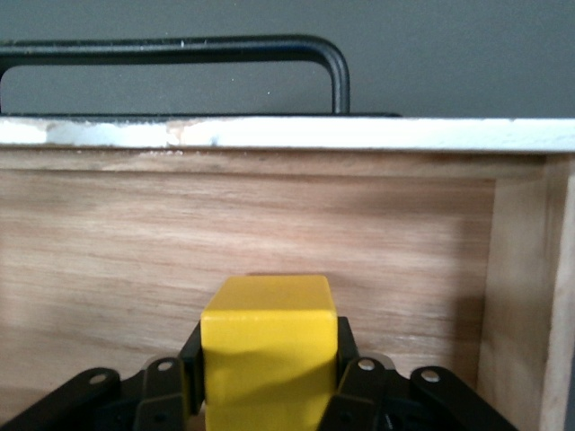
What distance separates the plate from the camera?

Plate not found

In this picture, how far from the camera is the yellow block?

12.0 centimeters

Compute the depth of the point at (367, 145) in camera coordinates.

10.2 centimeters

